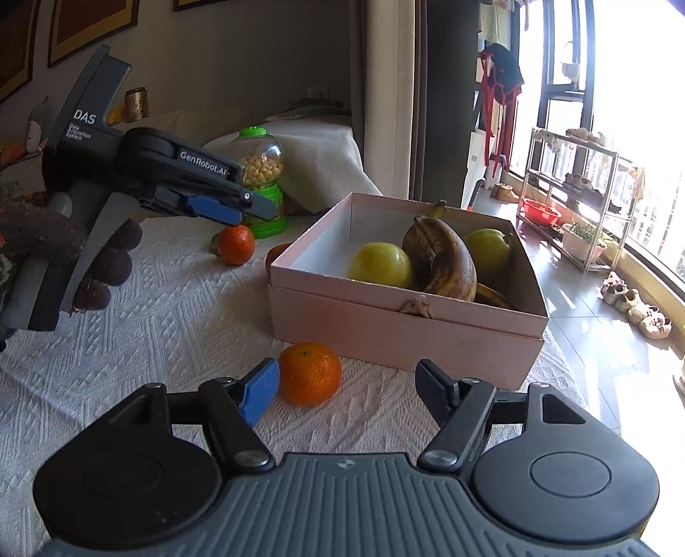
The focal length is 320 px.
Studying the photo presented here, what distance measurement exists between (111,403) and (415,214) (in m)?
0.353

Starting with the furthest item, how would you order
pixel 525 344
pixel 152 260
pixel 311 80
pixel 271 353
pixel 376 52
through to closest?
pixel 311 80 > pixel 376 52 > pixel 152 260 > pixel 271 353 > pixel 525 344

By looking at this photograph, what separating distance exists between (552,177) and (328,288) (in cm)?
251.8

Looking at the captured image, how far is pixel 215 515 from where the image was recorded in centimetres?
3.9

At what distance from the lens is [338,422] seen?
190 mm

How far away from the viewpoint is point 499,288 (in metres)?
0.289

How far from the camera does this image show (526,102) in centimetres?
241.5

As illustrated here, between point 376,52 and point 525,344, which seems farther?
point 376,52

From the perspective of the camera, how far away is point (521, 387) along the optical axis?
209mm

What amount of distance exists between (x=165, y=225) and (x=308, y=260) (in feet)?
1.078

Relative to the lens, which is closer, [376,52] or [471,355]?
[471,355]

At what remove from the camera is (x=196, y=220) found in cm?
47.4

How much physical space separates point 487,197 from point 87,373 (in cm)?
305.9

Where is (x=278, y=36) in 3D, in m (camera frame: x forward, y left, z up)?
(0.950, 0.262, 0.998)

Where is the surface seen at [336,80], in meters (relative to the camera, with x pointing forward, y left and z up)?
(1.058, 0.034, 0.815)

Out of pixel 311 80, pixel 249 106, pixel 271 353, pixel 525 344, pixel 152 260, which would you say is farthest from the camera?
pixel 311 80

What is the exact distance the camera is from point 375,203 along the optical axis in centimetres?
36.5

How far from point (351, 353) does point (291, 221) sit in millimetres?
291

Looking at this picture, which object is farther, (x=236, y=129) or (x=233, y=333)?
(x=236, y=129)

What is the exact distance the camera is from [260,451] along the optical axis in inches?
2.31

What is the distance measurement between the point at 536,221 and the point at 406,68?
6.633ft

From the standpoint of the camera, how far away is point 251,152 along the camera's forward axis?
15.00 inches

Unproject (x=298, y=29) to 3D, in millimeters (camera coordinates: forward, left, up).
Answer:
(938, 183, 1016)
